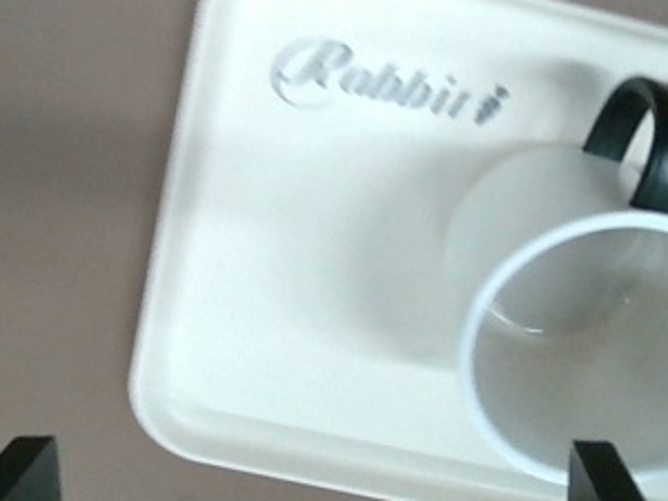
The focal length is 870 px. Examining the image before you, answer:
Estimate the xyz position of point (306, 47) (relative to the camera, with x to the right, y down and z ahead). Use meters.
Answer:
(-0.010, -0.074, 0.308)

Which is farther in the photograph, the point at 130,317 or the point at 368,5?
the point at 130,317

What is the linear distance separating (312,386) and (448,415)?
0.195ft

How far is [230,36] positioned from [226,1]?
0.51 inches

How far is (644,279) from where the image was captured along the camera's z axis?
33.9cm

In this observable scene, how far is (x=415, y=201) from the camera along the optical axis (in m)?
0.332

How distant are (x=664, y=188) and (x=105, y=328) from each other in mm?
227

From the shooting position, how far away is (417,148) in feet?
1.060

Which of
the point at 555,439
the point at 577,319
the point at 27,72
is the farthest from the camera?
the point at 577,319

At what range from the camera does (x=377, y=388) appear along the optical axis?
1.209ft

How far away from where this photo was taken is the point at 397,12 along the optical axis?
0.989 ft

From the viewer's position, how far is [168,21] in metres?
0.310

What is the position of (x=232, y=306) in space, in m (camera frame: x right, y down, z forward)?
(-0.040, 0.022, 0.352)

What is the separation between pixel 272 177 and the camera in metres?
0.329

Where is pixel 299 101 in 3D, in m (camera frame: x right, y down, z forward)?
(-0.013, -0.055, 0.317)

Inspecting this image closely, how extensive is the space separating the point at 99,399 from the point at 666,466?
226mm

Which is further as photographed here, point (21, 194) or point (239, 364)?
point (239, 364)

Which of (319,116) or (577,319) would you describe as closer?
(319,116)

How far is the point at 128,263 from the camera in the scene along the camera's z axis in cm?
34.9

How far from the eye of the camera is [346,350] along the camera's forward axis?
0.361m

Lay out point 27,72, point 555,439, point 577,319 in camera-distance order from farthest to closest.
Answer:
point 577,319
point 27,72
point 555,439

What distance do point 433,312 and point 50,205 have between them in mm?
157

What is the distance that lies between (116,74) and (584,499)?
0.239 metres
